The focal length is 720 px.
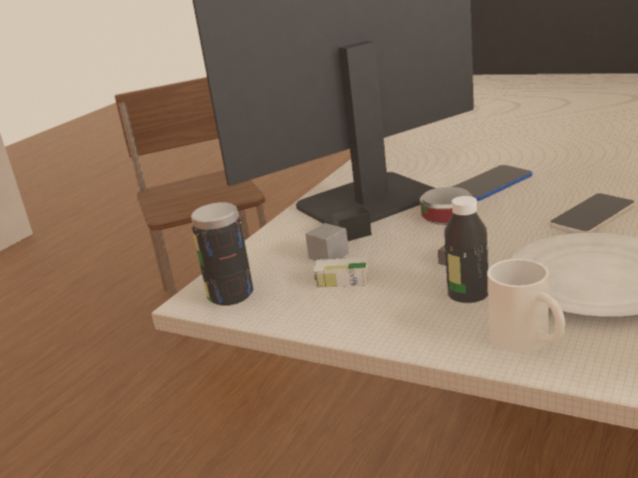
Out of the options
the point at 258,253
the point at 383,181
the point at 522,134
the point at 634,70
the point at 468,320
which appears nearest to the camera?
the point at 468,320

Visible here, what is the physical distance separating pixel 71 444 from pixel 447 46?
1678mm

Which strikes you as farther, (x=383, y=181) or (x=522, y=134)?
(x=522, y=134)

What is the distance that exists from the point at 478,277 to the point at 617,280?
182mm

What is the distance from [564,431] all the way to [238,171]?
52.95 inches

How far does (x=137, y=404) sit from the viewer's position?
2.361 m

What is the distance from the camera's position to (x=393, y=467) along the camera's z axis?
76.99 inches

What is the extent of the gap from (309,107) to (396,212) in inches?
9.08

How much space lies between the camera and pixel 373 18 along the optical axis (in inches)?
46.37

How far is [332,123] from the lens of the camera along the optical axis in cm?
119.9

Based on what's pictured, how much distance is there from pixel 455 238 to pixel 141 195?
6.972 feet

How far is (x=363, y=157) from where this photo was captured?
1220 millimetres

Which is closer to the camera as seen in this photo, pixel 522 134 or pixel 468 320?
pixel 468 320

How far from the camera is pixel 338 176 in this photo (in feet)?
4.688

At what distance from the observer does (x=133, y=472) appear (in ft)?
6.782

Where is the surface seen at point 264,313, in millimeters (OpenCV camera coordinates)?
(-74, 101, 977)

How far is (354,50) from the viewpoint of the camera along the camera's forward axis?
114.7cm

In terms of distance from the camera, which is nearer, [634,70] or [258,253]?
[258,253]

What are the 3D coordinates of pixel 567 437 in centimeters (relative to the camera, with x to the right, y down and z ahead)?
(68.2, 54.5, 197.6)

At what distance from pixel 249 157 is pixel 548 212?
486 mm

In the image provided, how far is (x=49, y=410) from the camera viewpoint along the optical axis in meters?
2.391

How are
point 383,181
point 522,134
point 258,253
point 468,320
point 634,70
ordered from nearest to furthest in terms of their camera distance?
point 468,320, point 258,253, point 383,181, point 522,134, point 634,70

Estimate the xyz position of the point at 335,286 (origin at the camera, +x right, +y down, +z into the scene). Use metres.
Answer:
(0.023, 0.067, 1.018)
